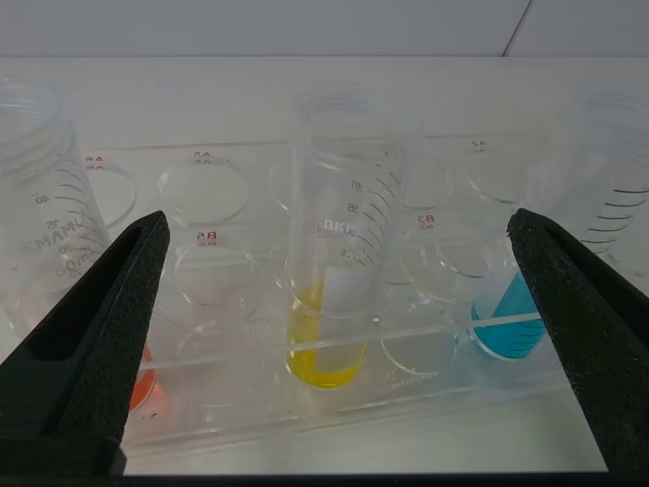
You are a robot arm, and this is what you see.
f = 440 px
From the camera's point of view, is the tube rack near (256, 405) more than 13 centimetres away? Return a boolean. true
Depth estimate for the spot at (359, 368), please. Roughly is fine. around 19 centimetres
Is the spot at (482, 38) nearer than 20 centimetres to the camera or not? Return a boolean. false
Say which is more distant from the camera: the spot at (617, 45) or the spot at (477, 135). the spot at (617, 45)
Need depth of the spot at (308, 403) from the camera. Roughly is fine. around 18 centimetres
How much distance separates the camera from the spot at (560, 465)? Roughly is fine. around 19 centimetres
